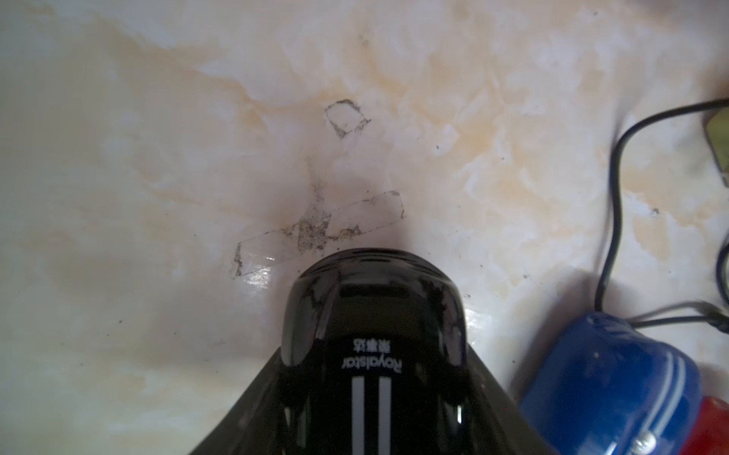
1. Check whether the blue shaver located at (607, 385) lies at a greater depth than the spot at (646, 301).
no
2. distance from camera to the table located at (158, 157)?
8.5 centimetres
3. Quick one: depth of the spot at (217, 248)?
9.3 centimetres
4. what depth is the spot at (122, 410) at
10.0 centimetres
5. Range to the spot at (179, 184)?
8.7 centimetres
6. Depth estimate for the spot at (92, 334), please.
9.3 centimetres
